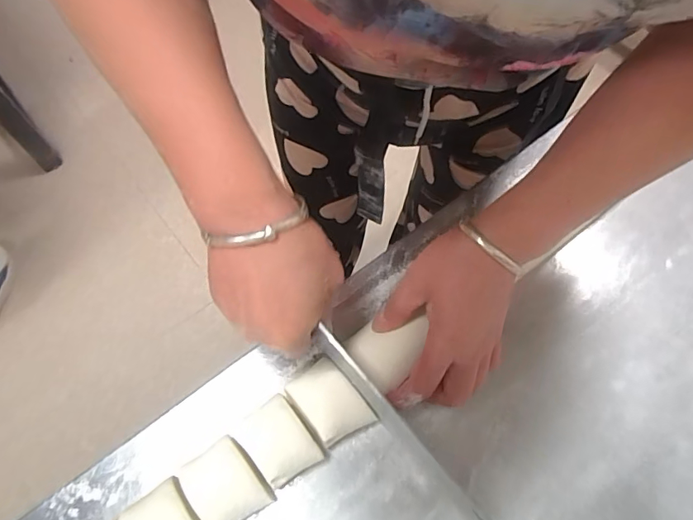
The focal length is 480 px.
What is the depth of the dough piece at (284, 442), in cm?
34.4
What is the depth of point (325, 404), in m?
0.341
